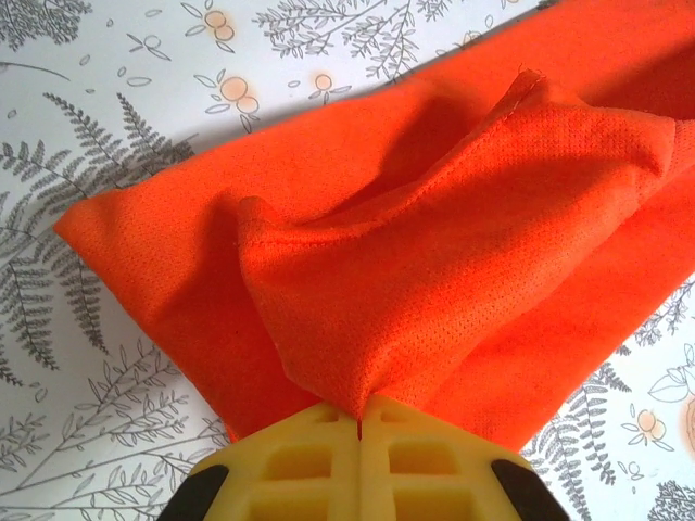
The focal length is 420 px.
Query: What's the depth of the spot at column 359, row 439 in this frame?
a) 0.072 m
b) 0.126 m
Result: a)
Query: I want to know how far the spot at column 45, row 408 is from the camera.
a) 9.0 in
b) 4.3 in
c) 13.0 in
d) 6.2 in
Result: d)
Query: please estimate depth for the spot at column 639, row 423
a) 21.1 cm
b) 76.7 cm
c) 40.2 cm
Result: a)
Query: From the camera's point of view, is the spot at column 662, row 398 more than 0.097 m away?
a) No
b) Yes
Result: b)
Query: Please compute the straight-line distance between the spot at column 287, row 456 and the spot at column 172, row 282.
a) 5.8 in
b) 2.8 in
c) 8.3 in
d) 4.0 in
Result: d)
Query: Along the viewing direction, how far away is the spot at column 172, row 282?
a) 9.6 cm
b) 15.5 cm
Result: b)
